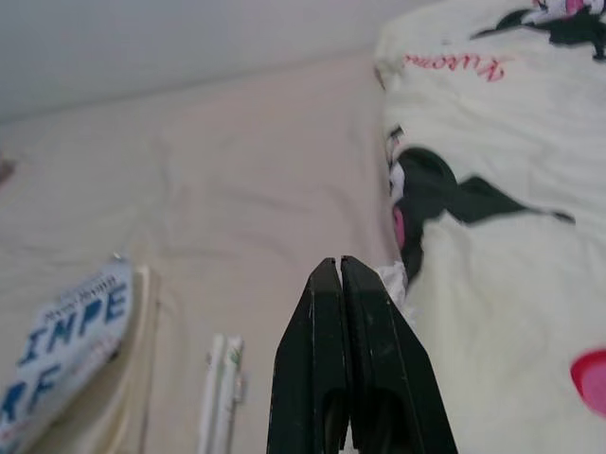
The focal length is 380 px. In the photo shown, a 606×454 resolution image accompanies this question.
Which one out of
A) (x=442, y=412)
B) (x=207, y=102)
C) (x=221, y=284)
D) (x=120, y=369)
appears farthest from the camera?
(x=207, y=102)

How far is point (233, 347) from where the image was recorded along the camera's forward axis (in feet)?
1.107

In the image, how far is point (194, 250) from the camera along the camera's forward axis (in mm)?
462

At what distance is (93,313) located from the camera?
388mm

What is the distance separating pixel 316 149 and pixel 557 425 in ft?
1.413

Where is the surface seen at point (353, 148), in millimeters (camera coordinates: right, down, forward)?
(69, -105, 530)

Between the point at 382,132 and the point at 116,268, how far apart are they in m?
0.378

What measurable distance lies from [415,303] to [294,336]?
23.3cm

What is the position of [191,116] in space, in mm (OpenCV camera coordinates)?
(-228, -219, 785)

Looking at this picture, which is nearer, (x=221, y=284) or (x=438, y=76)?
(x=221, y=284)

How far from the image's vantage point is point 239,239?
1.492ft

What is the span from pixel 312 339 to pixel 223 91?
849 mm

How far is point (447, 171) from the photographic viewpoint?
0.368 meters

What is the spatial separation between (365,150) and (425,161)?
142 millimetres

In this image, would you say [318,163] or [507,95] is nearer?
[507,95]

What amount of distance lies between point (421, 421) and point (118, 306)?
37.8cm

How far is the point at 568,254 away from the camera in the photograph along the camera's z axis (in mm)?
270

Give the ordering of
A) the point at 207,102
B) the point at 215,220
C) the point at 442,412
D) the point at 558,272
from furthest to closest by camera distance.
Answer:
the point at 207,102 → the point at 215,220 → the point at 558,272 → the point at 442,412

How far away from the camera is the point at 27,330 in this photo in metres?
0.427

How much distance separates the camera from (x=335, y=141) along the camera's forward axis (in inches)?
21.98

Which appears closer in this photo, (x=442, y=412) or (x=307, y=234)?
(x=442, y=412)

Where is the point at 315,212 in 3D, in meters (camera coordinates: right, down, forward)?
(0.015, -0.014, 0.452)

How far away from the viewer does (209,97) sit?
83.6 cm
